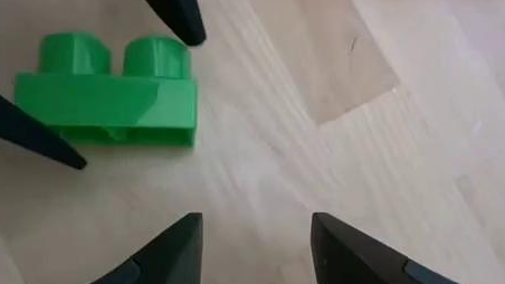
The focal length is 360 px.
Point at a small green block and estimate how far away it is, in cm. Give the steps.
Pixel: (134, 109)
Endpoints: (16, 84), (196, 94)
Apparent size = √((196 - 16)² + (94 - 84)²) = 180 px
Actual size ≈ 6.4 cm
Distance = focal length × actual size / apparent size = 360 × 6.4 / 180 = 12.8 cm
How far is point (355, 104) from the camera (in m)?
0.168
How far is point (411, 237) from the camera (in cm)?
16.0
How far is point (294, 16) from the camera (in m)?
0.173
